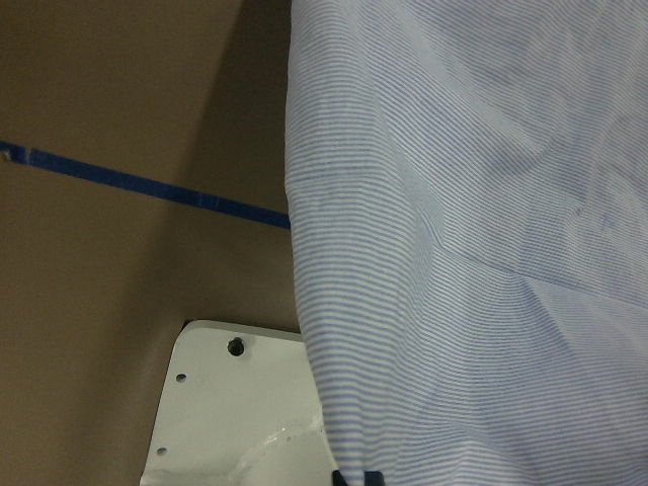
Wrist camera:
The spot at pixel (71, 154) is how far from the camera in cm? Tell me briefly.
Its depth is about 28.2 cm.
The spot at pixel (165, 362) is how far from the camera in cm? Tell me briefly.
Its depth is about 32.9 cm.
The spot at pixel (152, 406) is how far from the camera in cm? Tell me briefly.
Its depth is about 33.6 cm.
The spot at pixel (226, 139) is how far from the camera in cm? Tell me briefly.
Its depth is about 30.1 cm.
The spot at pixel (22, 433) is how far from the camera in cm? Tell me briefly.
Its depth is about 31.7 cm.
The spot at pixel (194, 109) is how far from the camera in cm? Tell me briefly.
Its depth is about 29.2 cm.
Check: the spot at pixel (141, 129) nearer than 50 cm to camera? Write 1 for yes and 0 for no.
1
